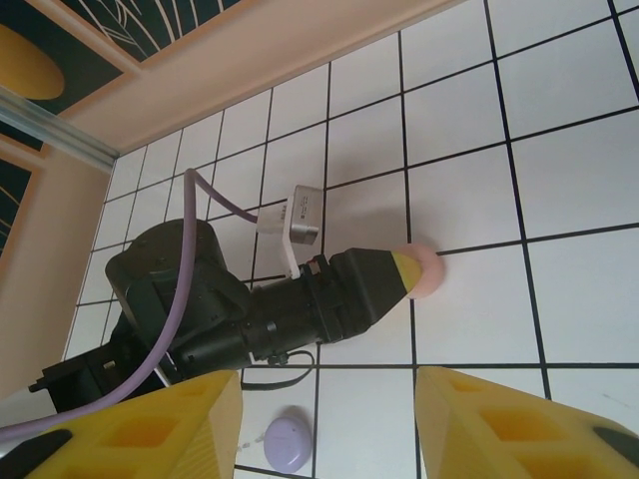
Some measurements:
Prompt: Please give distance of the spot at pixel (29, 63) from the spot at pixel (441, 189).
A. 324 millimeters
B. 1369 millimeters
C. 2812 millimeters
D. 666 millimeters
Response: D. 666 millimeters

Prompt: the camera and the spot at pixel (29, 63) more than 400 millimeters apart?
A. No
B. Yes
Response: B. Yes

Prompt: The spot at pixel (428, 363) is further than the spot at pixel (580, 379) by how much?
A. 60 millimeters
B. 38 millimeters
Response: A. 60 millimeters

